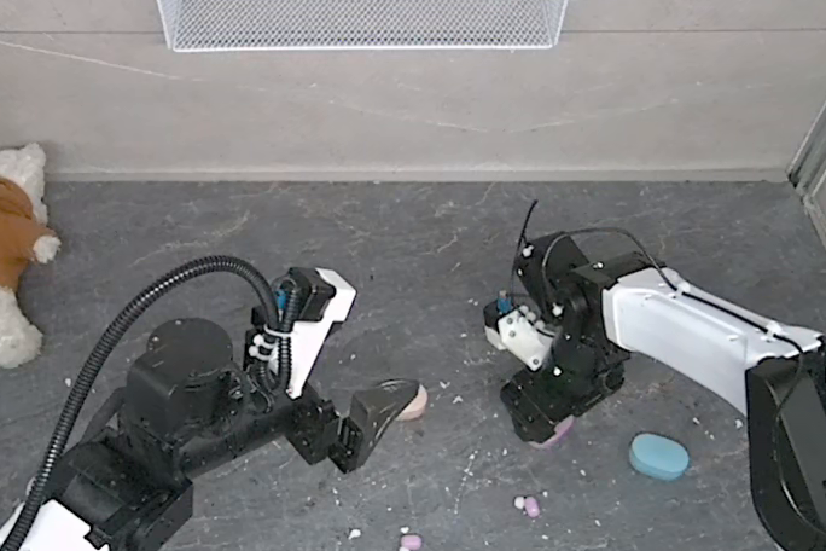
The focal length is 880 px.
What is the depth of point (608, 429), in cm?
98.8
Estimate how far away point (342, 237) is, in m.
1.173
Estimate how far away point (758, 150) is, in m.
1.255
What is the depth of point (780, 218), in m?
1.202
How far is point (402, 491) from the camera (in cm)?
94.1
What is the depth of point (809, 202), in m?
1.279
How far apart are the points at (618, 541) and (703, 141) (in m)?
0.596
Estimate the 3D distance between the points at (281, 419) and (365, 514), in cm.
31.9
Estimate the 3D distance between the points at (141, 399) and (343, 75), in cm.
68.2
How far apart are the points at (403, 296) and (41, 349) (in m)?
0.442
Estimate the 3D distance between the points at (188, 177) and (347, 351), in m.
0.369
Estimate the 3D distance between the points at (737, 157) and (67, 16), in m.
0.929
